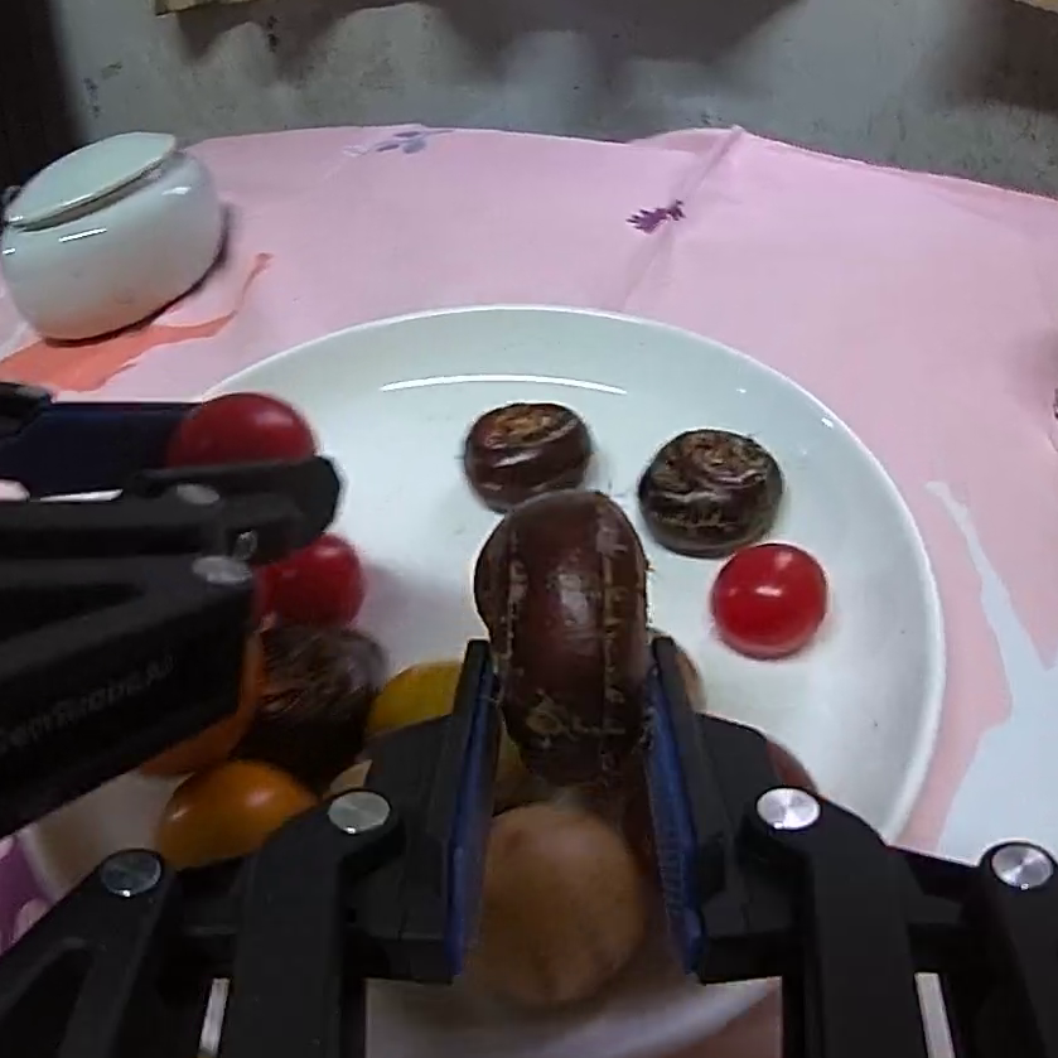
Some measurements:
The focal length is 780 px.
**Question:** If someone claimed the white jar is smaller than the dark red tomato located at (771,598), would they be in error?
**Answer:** Yes.

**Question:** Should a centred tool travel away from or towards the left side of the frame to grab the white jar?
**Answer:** Towards.

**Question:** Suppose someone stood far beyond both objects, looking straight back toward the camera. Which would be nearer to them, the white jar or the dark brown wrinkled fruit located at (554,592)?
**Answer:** The white jar.

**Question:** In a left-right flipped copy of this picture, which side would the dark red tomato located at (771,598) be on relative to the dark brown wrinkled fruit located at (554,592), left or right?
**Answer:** Left.

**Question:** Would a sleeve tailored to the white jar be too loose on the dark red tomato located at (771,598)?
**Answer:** Yes.

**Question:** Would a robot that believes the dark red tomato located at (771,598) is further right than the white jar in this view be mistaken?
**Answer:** No.

